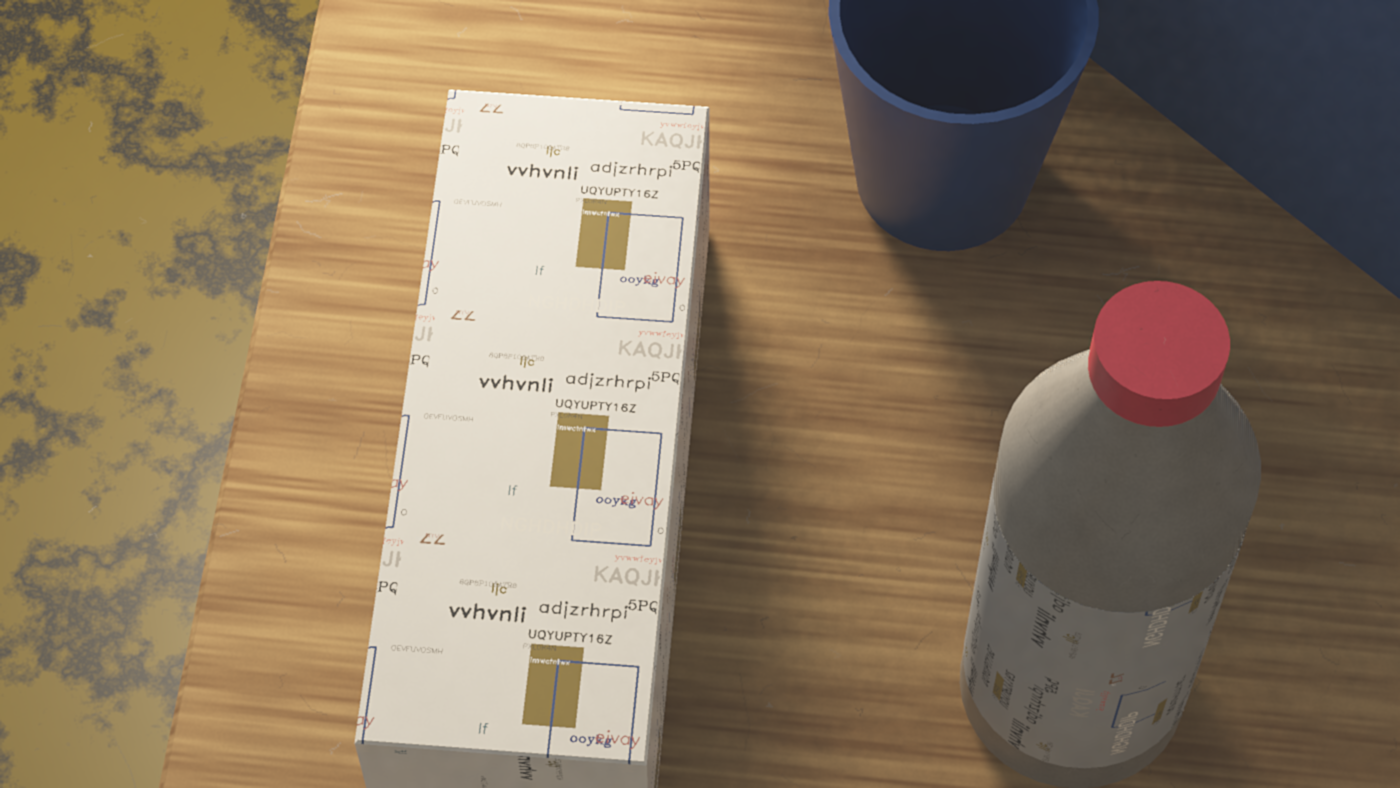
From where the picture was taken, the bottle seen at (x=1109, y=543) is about 71 cm away.
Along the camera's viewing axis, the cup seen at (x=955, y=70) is 92 cm out.
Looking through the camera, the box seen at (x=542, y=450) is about 81 cm away.
